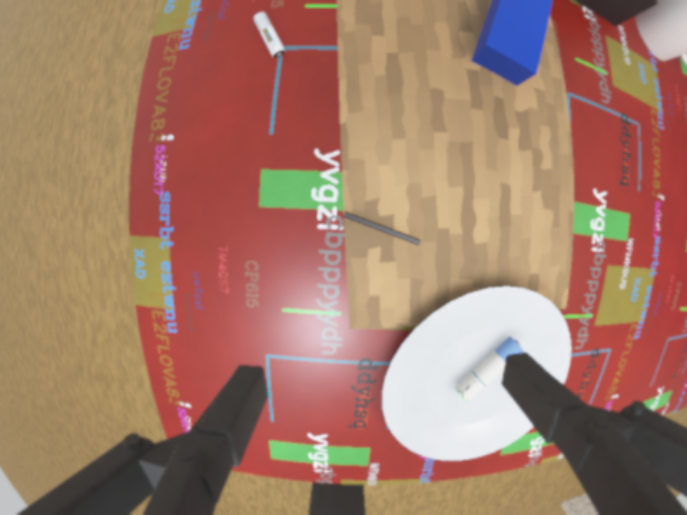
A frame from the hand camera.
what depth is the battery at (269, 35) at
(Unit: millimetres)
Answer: I'd estimate 189 millimetres.
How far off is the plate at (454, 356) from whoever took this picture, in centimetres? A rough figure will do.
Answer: Maybe 24 centimetres.
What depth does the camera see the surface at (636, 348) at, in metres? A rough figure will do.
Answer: Roughly 0.24 metres.
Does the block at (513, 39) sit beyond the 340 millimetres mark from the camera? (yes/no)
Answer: No
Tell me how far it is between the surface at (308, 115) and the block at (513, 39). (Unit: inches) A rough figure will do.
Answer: roughly 7 inches
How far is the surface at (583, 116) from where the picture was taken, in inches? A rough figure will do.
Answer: Depth: 8 inches.
